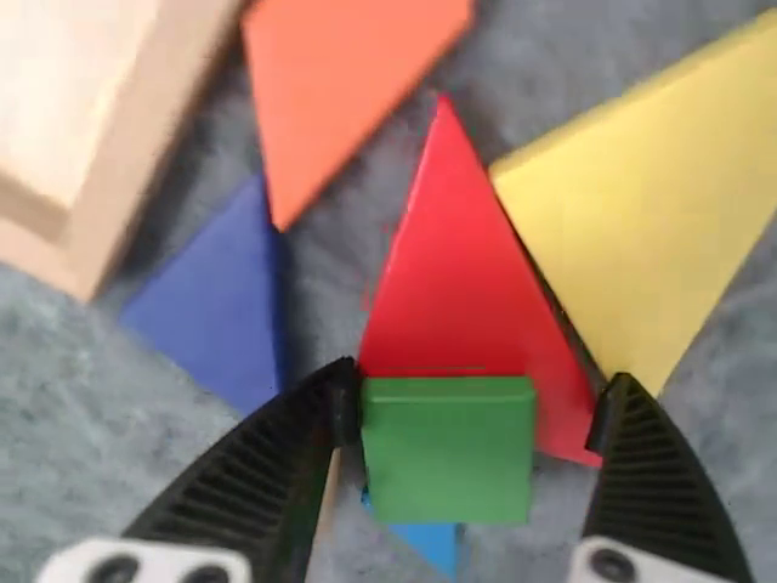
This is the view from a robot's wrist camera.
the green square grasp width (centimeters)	3.5
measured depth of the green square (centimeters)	11.4
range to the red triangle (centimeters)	10.9
